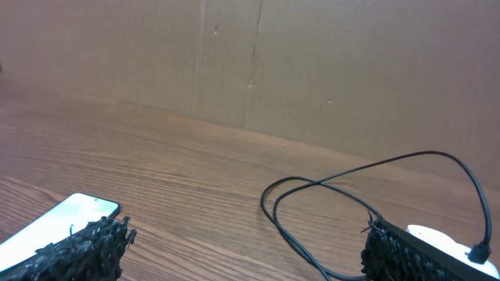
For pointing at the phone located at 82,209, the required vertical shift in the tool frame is down.
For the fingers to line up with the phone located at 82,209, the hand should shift 8.5 inches to the left.
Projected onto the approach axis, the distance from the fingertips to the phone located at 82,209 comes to 7.3 inches.
